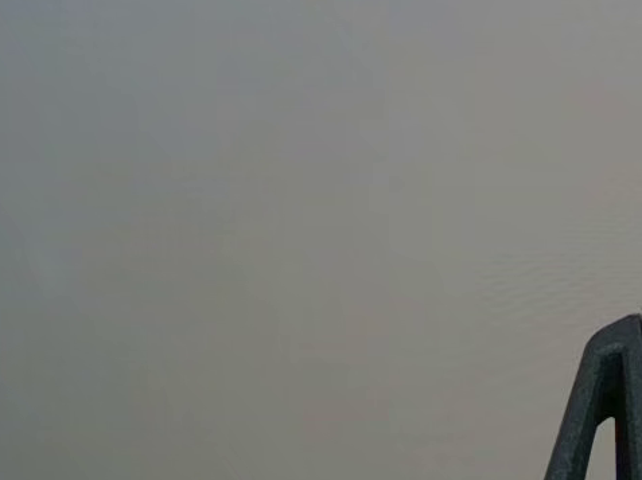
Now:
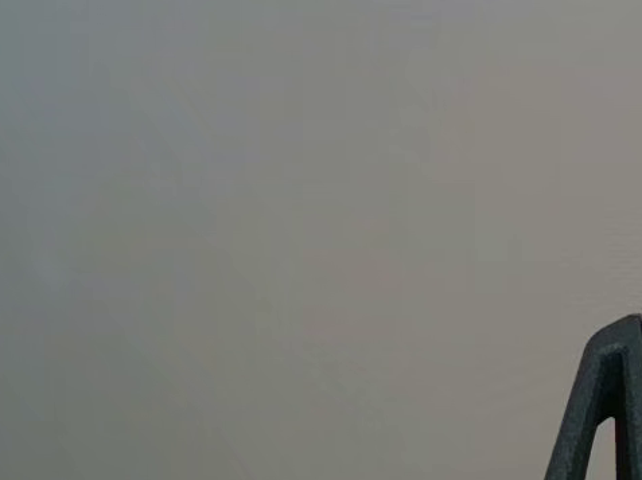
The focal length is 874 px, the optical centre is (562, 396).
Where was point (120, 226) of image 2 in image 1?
[119, 228]
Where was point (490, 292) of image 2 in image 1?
[488, 294]
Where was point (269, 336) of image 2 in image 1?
[268, 338]
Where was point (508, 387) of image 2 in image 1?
[506, 389]
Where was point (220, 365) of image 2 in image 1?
[218, 367]
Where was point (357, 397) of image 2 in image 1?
[355, 399]
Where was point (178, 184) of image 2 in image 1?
[176, 187]
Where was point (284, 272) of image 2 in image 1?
[283, 274]
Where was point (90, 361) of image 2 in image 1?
[90, 363]
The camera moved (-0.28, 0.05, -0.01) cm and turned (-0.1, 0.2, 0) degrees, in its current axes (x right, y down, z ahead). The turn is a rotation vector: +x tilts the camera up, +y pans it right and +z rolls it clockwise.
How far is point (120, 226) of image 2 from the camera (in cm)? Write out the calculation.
Match in image 1: (119, 228)
Lens distortion: small
Without the rotation = (119, 228) rotated by (0.1, -0.2, 0) degrees = (115, 226)
Shift in x = 115 - 120 = -5 px, too small to triangulate
Depth by eye ~ 53.9 cm
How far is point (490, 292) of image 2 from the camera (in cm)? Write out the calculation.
Match in image 1: (488, 294)
Lens distortion: small
Without the rotation = (488, 294) rotated by (0.1, -0.2, 0) degrees = (485, 292)
Shift in x = 485 - 490 = -5 px, too small to triangulate
Depth by eye ~ 53.3 cm
